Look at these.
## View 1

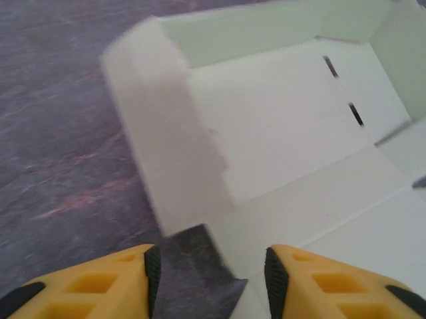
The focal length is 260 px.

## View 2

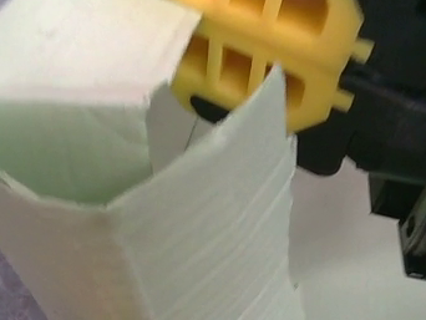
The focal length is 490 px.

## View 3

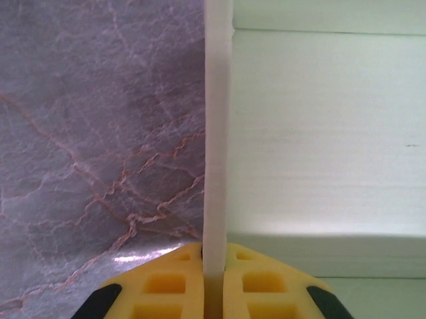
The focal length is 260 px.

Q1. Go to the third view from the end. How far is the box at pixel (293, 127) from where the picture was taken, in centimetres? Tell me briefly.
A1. Estimated at 20.4 centimeters.

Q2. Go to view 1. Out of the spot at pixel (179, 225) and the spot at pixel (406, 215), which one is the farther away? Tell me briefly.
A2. The spot at pixel (406, 215) is more distant.

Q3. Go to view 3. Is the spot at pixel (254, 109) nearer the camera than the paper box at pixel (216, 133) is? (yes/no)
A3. No.

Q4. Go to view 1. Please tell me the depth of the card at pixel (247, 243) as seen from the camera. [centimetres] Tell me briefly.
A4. I'd estimate 15.4 centimeters.

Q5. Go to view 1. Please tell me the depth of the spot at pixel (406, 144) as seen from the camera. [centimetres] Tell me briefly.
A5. The spot at pixel (406, 144) sits about 20.9 centimeters away.

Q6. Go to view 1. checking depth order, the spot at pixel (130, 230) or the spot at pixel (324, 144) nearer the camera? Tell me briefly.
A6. Looks like the spot at pixel (130, 230).

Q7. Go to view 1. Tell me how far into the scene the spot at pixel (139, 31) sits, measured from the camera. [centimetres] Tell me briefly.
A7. 12.5 centimeters from the camera.

